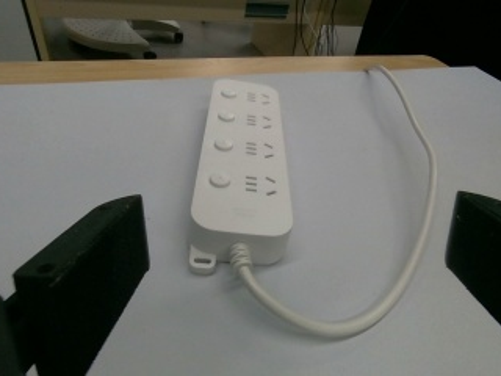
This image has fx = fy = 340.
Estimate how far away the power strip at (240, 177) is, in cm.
24.5
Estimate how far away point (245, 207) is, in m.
0.22
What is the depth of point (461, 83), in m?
0.56
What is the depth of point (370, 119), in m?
0.41
